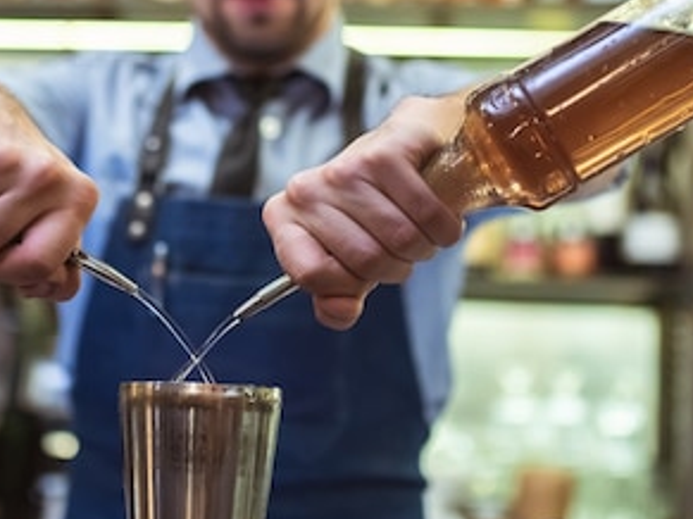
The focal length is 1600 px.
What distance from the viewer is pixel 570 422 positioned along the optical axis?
9.36 ft

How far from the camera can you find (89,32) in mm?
2781

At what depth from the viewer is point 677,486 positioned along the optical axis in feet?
8.56

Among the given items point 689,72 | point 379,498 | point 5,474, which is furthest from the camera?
point 5,474

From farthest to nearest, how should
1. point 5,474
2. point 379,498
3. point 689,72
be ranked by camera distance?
1. point 5,474
2. point 379,498
3. point 689,72

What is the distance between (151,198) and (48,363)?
3.67ft

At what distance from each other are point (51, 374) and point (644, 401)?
1.05 metres

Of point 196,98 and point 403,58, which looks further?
point 403,58

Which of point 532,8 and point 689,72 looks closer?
point 689,72

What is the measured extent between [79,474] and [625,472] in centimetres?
140

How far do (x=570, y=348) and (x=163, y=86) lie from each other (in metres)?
1.45

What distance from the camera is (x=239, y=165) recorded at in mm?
1646

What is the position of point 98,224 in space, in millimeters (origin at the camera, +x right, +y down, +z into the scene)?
(-258, -36, 1657)

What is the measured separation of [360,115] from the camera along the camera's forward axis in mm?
1657

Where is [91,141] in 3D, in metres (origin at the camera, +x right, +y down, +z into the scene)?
(-0.27, -0.13, 1.69)

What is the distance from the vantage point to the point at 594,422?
9.43 ft

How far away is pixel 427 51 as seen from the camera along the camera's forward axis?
286 centimetres

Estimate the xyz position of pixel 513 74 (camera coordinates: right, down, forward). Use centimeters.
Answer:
(9, -10, 84)

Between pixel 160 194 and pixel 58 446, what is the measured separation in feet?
3.73

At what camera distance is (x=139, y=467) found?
80 cm

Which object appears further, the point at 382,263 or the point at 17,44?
the point at 17,44

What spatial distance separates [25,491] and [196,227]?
3.70 feet

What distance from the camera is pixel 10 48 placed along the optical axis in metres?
2.90
